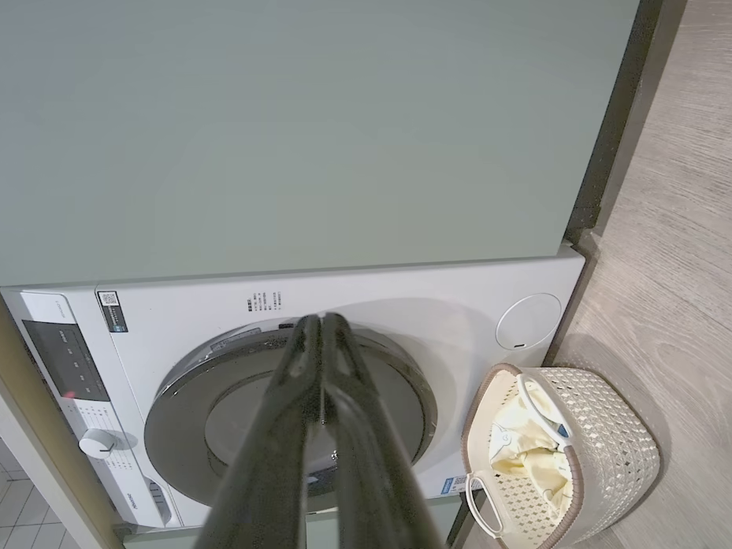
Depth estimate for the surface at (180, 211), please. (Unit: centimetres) 42.4 centimetres
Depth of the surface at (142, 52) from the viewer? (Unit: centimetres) 34.3 centimetres
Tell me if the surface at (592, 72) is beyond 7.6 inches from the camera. yes
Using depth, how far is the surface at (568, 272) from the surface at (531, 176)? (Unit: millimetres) 183 millimetres
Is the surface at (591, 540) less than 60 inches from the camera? yes
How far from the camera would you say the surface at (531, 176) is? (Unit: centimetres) 51.1 centimetres
